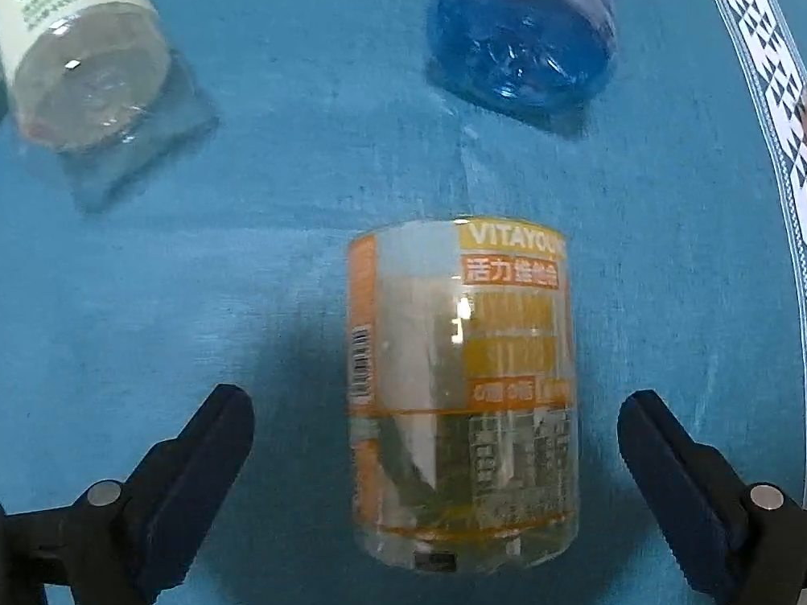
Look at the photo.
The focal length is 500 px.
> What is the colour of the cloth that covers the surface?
The cloth is blue.
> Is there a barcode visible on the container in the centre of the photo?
Yes, a barcode is visible on the container in the centre.
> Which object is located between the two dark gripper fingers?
A transparent cylindrical container bearing the word beginning with "VITAYO" is located between the gripper fingers.
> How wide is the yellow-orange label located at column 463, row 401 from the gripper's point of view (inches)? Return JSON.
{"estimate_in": 2.0}
